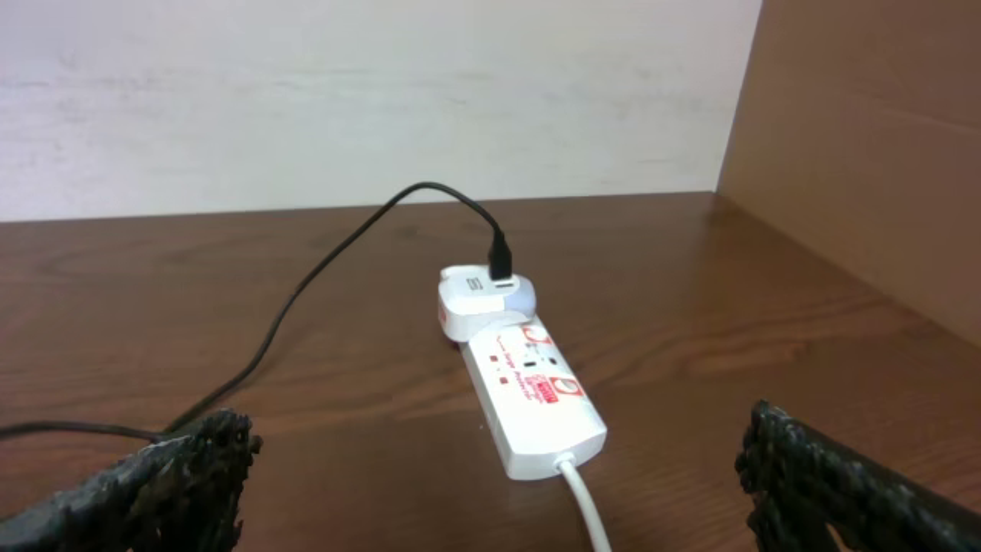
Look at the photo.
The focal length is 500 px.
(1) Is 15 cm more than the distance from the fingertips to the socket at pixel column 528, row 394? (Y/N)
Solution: N.
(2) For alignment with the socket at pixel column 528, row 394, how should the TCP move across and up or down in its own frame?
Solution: 2.4 cm to the right, 11.7 cm down.
